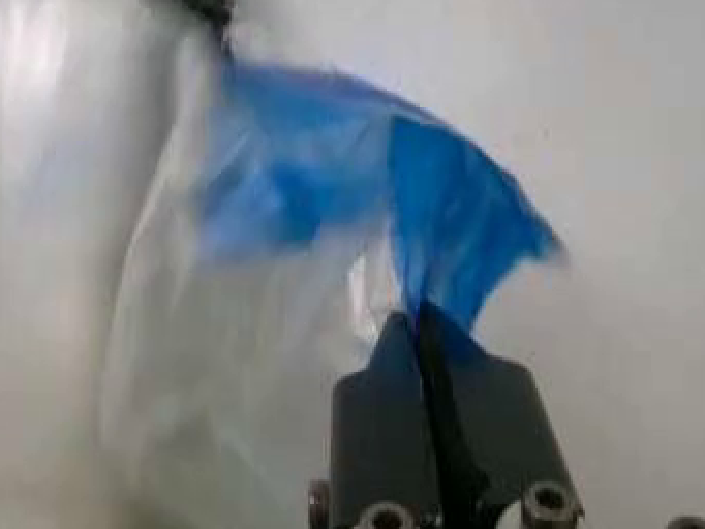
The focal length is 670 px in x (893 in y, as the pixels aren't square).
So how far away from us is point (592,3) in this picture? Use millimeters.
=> 446
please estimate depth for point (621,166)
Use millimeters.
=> 457
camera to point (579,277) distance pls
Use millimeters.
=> 473
